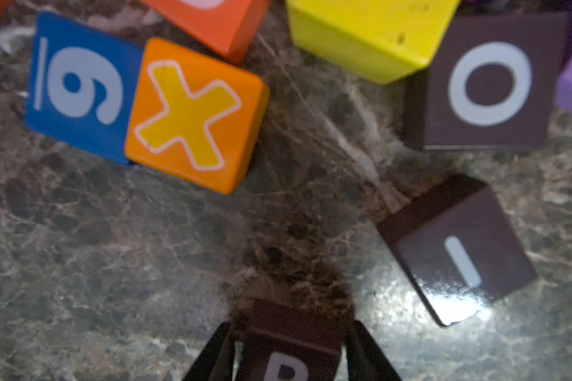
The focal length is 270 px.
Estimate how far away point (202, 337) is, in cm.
10.1
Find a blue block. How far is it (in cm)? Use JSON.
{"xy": [84, 75], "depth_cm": 6.9}
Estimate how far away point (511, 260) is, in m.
0.07
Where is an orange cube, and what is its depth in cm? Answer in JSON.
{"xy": [200, 101], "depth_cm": 6.4}
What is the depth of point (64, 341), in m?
0.10
